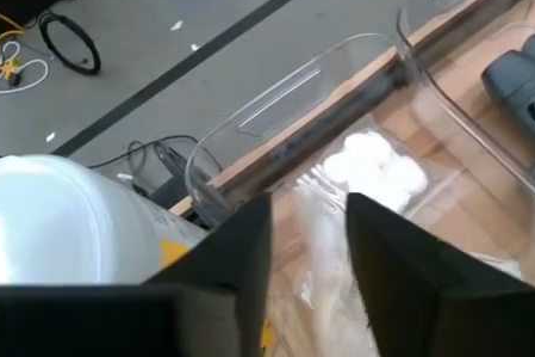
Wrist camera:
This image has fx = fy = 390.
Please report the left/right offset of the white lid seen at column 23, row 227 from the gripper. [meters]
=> 0.099 left
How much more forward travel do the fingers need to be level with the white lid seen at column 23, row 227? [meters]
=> 0.019
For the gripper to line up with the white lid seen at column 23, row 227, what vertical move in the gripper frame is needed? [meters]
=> 0.017 down
